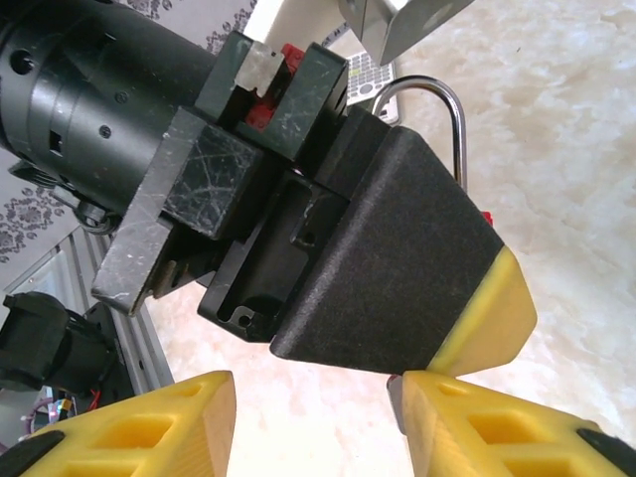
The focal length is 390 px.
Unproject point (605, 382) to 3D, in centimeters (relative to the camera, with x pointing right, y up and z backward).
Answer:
(20.4, -9.9, -27.4)

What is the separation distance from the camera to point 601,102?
0.393 meters

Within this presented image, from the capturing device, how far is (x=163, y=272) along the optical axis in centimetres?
7.9

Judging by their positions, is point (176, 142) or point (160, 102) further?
point (160, 102)

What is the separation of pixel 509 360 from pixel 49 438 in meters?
0.107

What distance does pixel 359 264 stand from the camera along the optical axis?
0.087m

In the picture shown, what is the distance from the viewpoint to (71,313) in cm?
48.8

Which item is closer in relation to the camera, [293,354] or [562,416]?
[562,416]

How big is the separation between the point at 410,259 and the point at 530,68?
482 millimetres

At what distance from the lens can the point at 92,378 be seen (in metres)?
0.447

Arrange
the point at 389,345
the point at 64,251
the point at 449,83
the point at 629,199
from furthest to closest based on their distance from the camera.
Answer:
the point at 64,251
the point at 449,83
the point at 629,199
the point at 389,345

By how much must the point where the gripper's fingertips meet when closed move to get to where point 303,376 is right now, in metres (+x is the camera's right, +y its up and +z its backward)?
(-0.014, -0.091, -0.275)

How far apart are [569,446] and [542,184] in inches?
14.58

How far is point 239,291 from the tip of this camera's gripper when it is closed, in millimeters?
31

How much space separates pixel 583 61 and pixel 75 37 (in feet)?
1.674

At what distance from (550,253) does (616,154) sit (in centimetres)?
12.0

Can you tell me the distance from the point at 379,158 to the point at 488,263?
3.4 cm

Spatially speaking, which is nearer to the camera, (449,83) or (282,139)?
(282,139)

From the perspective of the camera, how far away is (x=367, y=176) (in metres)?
0.088

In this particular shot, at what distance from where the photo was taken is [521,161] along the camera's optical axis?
15.57 inches

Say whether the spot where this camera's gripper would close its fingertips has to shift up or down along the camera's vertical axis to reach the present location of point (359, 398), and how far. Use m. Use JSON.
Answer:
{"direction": "down", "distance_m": 0.100}

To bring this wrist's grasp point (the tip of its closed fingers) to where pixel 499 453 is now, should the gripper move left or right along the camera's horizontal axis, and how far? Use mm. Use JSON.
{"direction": "right", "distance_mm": 27}

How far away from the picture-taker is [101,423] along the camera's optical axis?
6.6 centimetres

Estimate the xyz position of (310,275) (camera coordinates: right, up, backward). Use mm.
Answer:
(-2, -8, -93)

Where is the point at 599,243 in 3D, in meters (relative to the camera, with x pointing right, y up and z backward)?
(0.236, -0.001, -0.324)

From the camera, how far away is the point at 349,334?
0.089 meters

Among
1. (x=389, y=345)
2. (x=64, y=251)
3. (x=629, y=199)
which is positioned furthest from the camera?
(x=64, y=251)
